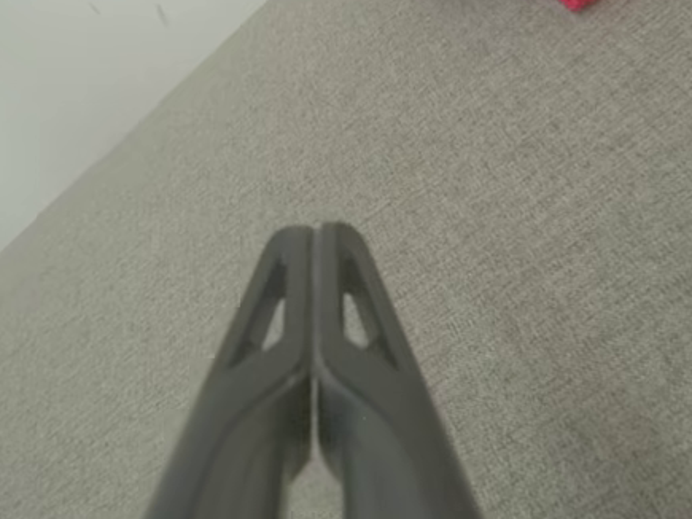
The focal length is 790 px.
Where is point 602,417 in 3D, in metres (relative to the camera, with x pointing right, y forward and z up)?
(0.054, 0.166, -0.033)

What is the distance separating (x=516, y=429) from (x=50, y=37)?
0.56m

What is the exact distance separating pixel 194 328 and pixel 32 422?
0.09 meters

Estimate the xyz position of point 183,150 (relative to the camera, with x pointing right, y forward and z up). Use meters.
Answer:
(-0.080, 0.382, 0.054)

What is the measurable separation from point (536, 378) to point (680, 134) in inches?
2.75

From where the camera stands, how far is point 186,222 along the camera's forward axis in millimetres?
327

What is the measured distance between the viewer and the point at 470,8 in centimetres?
27.8

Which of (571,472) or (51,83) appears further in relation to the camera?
(51,83)

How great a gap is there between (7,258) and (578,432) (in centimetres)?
40.2

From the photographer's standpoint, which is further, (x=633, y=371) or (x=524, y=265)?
(x=524, y=265)

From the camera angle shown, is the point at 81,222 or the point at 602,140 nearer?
the point at 602,140

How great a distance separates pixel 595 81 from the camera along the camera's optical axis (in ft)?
0.71

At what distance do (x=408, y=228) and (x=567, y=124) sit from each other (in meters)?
0.05

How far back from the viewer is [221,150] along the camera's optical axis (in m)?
0.35

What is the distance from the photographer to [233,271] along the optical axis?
27.9 centimetres

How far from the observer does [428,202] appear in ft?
0.76

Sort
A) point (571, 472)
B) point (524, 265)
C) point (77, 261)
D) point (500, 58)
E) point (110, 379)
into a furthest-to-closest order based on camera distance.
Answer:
1. point (77, 261)
2. point (110, 379)
3. point (500, 58)
4. point (524, 265)
5. point (571, 472)

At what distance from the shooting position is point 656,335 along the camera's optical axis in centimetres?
16.7

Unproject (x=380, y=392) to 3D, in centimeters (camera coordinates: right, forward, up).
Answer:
(0.3, 7.7, -1.3)

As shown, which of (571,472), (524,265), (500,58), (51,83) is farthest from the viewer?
(51,83)

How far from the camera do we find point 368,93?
0.29 m

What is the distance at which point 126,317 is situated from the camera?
315 millimetres

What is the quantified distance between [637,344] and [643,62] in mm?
84
